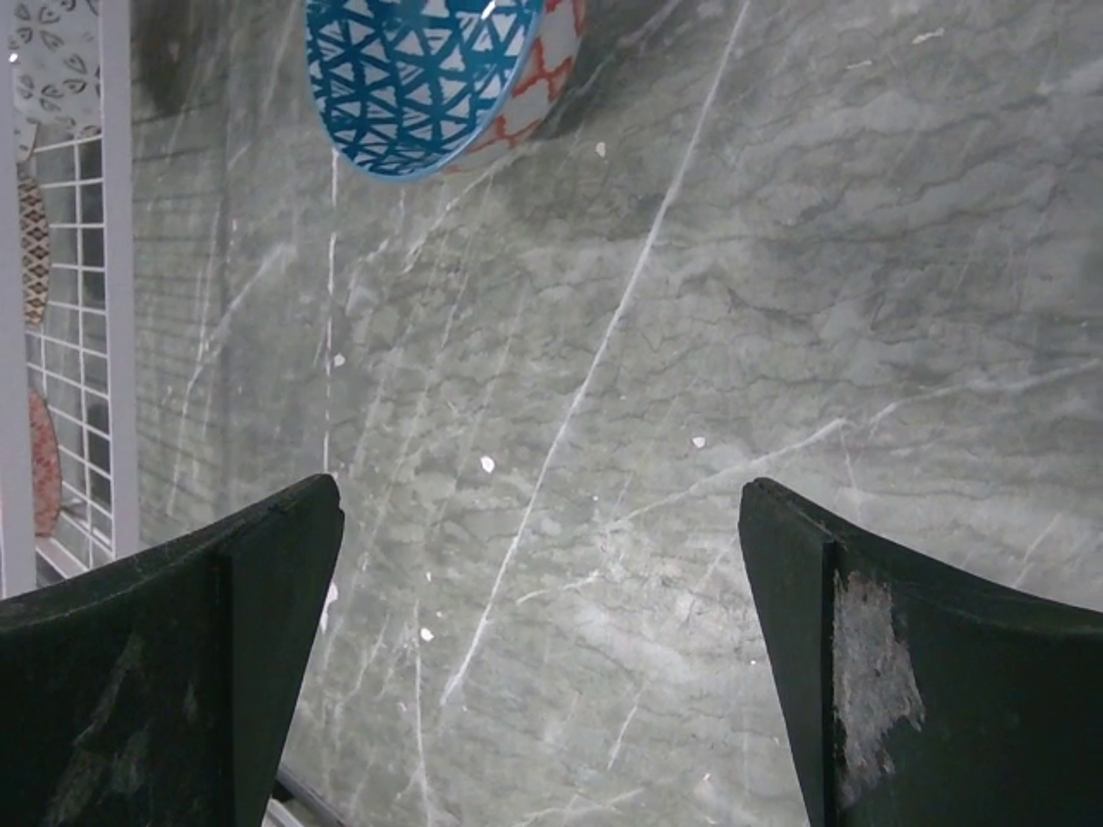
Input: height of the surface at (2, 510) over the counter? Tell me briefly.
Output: It's 0.110 metres up.
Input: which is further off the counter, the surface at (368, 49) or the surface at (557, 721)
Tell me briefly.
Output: The surface at (368, 49) is higher.
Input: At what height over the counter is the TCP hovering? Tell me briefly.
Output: The drop is 0.088 metres.
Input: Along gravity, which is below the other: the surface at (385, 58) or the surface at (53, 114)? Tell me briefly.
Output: The surface at (385, 58) is lower.
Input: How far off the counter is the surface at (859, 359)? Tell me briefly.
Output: It's 0.000 metres up.
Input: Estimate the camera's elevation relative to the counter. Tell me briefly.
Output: It's 0.202 metres up.
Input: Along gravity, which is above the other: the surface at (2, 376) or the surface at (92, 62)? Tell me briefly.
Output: It's the surface at (2, 376).
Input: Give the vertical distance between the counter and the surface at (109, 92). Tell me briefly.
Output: Its height is 0.054 metres.
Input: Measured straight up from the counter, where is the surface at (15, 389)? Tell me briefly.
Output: Its height is 0.102 metres.
